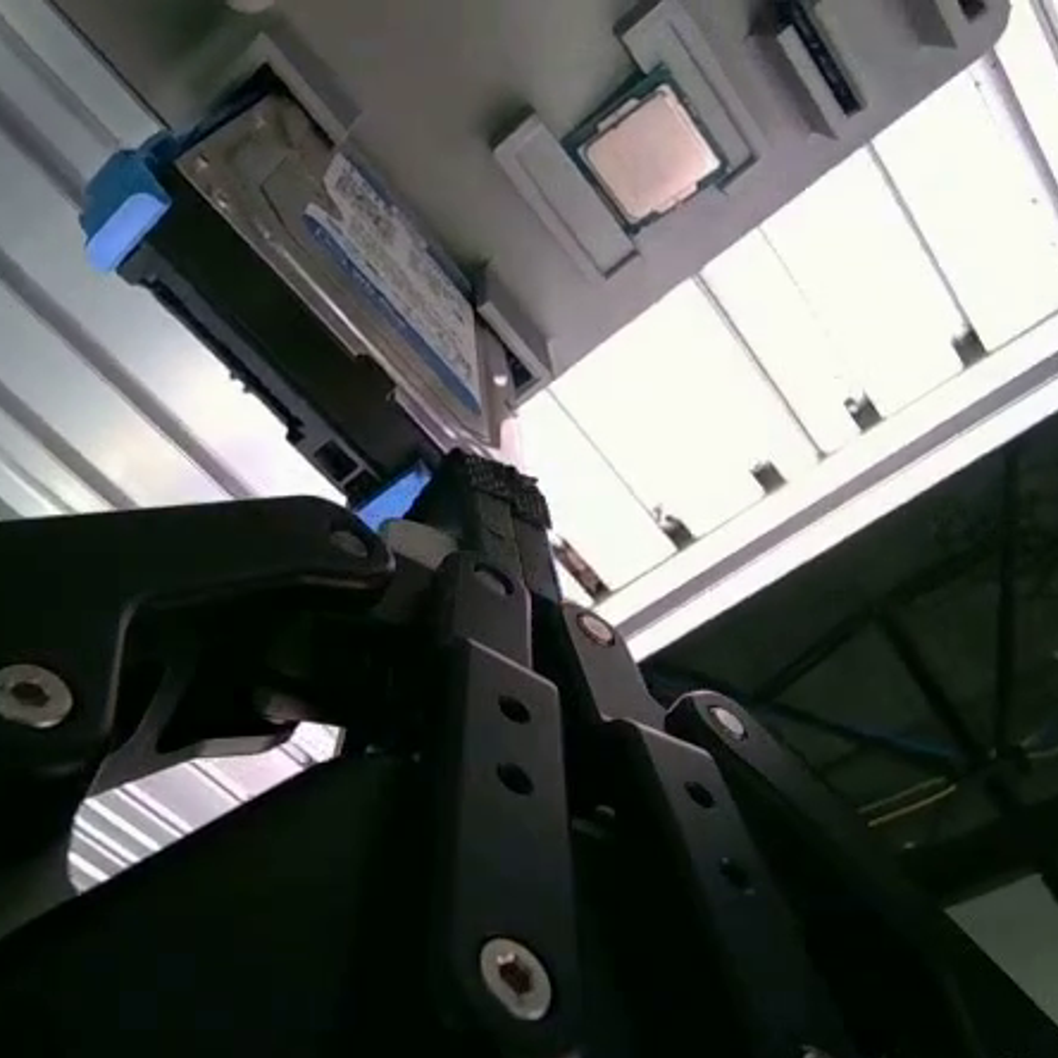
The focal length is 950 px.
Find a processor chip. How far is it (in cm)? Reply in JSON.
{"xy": [649, 153], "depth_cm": 28.3}
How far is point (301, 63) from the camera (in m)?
0.277
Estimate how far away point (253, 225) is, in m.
0.167
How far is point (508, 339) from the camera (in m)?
0.291
